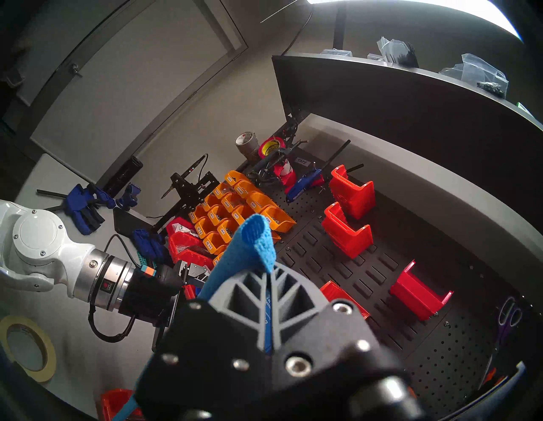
### The surface at (157, 124) is how far from the camera?
From the viewpoint of this photo, the surface at (157, 124) is 2.070 m away.

### So how far away from us is the surface at (240, 15) in this picture?
The surface at (240, 15) has a depth from the camera of 1.833 m.

### What's the distance from my viewpoint to the surface at (315, 214)?
The surface at (315, 214) has a depth from the camera of 0.708 m.

### the surface at (433, 359) or the surface at (99, 350) nearer to camera
Between the surface at (433, 359) and the surface at (99, 350), the one closer to the camera is the surface at (99, 350).

### Estimate the distance between the camera and the surface at (289, 133).
In camera coordinates, the surface at (289, 133) has a depth of 1.013 m.

### In this picture, how far from the camera is the surface at (118, 133)?
The camera is separated from the surface at (118, 133) by 1.879 m.

